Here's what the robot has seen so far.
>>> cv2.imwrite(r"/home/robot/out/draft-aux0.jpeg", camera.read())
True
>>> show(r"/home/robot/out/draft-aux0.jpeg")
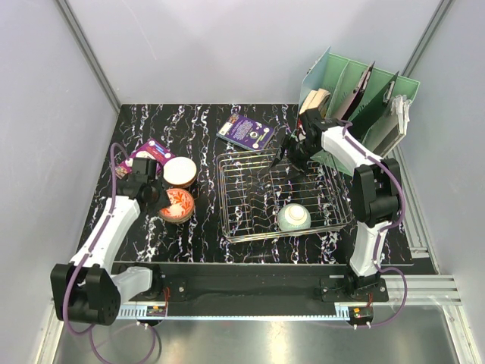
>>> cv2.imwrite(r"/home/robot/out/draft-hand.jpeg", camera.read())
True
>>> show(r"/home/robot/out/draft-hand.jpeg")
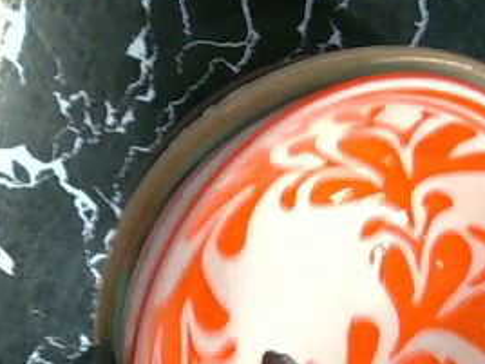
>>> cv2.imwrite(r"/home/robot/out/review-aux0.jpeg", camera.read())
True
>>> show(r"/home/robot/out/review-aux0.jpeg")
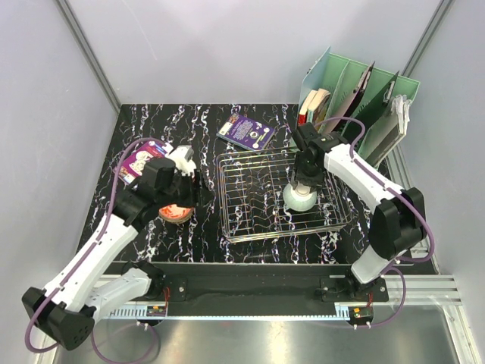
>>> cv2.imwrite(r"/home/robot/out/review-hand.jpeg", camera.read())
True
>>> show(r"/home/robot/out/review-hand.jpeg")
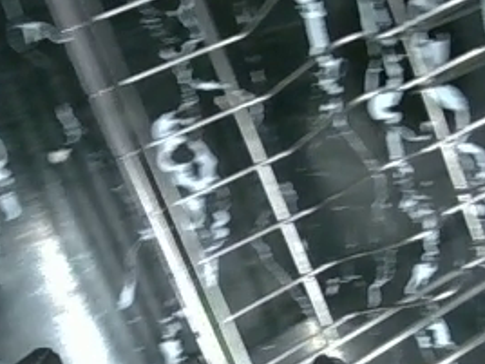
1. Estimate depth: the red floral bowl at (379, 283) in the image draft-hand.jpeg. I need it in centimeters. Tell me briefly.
Approximately 16.5cm.
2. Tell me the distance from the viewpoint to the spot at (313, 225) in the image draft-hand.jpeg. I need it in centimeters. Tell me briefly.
I'd estimate 15.4cm.
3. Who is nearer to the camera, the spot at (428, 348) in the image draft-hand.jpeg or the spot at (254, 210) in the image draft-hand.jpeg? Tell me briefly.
The spot at (254, 210) in the image draft-hand.jpeg is closer.
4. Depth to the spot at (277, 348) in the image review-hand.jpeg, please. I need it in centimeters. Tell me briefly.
I'd estimate 37.2cm.
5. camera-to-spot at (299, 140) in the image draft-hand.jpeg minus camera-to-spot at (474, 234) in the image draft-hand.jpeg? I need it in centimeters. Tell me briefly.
About -2.6cm.
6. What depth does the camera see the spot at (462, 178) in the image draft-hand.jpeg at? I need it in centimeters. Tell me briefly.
The depth is 15.7cm.
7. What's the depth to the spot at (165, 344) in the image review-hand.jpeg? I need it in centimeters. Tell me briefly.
The depth is 34.5cm.
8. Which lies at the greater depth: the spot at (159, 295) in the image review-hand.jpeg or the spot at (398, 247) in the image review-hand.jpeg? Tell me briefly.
The spot at (398, 247) in the image review-hand.jpeg is further.
